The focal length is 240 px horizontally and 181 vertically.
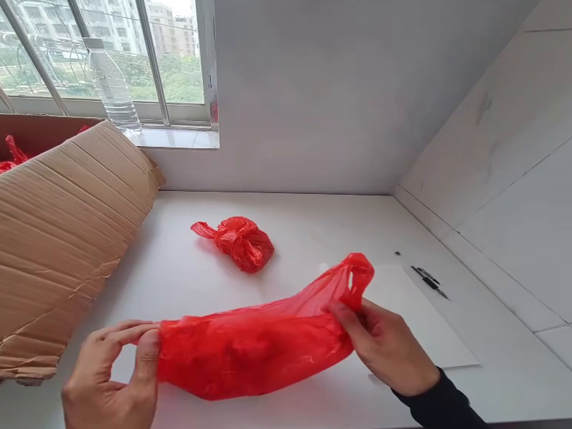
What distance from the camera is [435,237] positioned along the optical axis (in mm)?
626

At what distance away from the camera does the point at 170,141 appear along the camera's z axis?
26.60 inches

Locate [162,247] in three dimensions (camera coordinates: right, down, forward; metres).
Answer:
(-0.273, 0.096, 0.484)

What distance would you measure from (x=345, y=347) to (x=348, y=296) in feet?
0.23

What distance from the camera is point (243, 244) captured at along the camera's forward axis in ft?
1.33

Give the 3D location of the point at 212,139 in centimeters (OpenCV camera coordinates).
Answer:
(-19.4, -25.8, 60.7)

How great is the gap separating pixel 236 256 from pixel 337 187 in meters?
0.44

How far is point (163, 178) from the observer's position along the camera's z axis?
0.56 meters

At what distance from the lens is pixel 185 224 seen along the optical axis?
1.733 ft

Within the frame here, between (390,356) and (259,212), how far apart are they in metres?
0.45

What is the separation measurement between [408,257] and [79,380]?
22.59 inches

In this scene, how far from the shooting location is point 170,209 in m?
0.55

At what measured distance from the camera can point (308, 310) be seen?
0.28 m

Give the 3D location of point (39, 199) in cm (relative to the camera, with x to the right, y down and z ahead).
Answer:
(-30.6, -2.6, 25.5)

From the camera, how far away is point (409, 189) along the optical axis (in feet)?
2.42

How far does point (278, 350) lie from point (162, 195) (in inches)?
20.35

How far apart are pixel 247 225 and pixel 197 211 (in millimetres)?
177

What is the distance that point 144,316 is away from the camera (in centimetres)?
41.9
